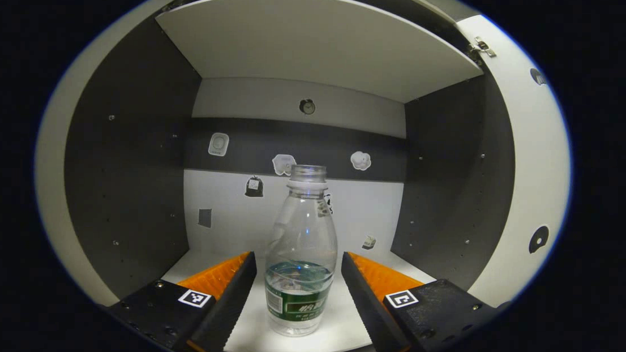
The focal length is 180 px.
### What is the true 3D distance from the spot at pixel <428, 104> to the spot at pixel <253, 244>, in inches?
20.0 inches

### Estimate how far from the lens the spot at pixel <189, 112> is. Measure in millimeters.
278 millimeters

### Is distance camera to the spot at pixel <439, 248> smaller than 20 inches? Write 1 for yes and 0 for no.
1

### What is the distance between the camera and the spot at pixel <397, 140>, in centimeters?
39.2 centimeters

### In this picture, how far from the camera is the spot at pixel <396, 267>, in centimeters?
32.4 centimeters

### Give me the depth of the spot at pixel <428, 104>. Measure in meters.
0.319 meters

